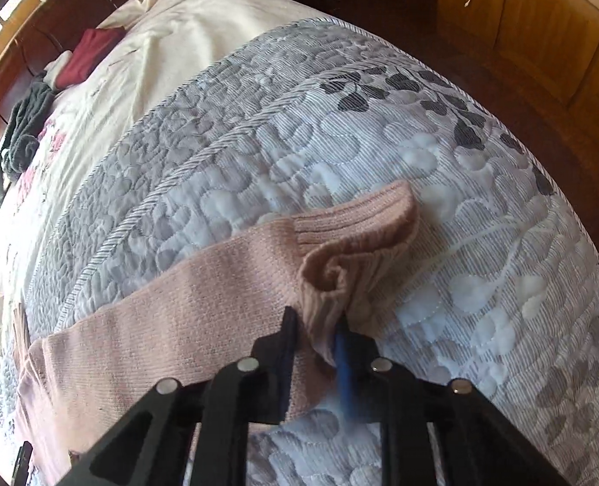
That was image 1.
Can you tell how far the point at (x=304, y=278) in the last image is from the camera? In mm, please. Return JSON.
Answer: {"result_mm": 107}
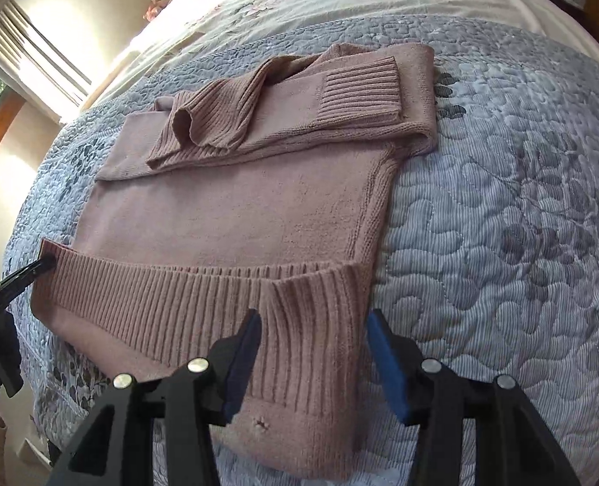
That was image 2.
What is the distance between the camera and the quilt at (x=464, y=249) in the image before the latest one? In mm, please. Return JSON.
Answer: {"result_mm": 106}
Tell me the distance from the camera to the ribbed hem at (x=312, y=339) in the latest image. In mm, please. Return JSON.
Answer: {"result_mm": 135}
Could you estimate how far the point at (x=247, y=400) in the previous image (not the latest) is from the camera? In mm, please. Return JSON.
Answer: {"result_mm": 68}
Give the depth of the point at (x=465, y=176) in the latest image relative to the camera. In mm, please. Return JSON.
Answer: {"result_mm": 155}
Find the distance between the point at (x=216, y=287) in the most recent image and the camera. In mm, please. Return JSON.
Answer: {"result_mm": 175}
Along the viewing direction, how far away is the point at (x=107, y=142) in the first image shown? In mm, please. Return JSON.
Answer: {"result_mm": 261}
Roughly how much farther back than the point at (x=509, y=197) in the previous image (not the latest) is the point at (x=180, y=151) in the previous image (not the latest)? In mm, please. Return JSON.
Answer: {"result_mm": 80}
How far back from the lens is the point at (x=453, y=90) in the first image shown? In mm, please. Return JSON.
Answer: {"result_mm": 132}
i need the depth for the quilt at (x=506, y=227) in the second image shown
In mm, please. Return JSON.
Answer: {"result_mm": 134}
